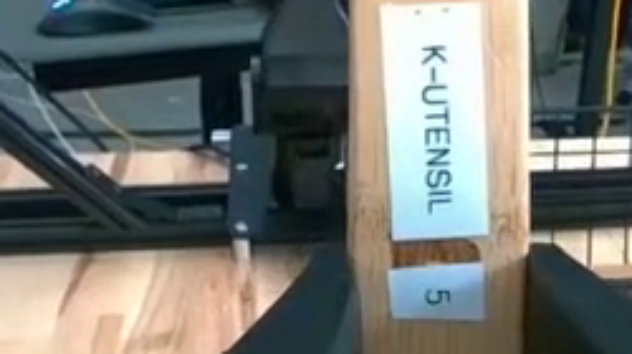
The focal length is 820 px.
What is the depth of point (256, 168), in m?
0.703
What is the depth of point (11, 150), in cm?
59.0
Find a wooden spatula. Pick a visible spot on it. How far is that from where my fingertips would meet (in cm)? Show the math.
Where the fingertips would meet: pixel (448, 276), depth: about 10.9 cm
Wooden spatula: pixel (438, 203), depth: about 9.9 cm
Ahead = object depth - fingertip depth = 9.9 - 10.9 = -1.0 cm
Right of the fingertips: about -0.2 cm
Down from the fingertips: about -1.0 cm
Straight-line distance = sqrt(ahead^2 + right^2 + down^2) = sqrt((-1.0)^2 + (-0.2)^2 + (-1.0)^2) = 1.4 cm
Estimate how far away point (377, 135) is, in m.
0.100
